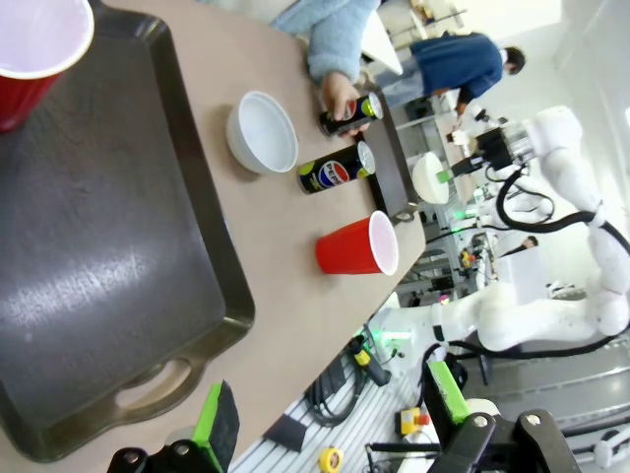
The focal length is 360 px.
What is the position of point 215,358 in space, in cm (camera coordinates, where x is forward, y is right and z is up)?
(32.8, -9.7, -11.3)

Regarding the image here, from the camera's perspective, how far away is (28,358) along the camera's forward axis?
0.640 feet

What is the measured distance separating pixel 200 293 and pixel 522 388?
11.960 ft

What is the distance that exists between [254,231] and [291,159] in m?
0.111

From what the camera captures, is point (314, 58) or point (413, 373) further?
point (413, 373)

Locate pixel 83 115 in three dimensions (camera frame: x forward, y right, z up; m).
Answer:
(0.270, -0.216, 0.118)

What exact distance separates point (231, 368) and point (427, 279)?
8.706 ft

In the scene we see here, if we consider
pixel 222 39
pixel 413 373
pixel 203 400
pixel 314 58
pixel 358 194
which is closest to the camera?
pixel 203 400

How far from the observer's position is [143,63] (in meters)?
0.338

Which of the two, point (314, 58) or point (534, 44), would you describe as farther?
point (534, 44)

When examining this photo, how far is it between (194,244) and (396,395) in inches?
36.45

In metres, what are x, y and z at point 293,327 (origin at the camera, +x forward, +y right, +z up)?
(0.476, -0.028, -0.116)

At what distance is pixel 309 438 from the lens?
662 millimetres

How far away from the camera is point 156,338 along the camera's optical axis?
30.2 centimetres

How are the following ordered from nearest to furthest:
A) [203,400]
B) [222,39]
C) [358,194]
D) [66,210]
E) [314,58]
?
[66,210]
[203,400]
[222,39]
[314,58]
[358,194]

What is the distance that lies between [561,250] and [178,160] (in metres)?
4.090

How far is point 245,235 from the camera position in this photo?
0.436 meters

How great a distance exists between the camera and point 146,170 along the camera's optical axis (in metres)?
0.327

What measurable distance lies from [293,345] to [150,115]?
0.337m

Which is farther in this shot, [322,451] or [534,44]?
[534,44]

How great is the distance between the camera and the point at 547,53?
3298 millimetres

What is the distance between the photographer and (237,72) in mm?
486

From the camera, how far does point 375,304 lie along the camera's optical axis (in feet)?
2.316
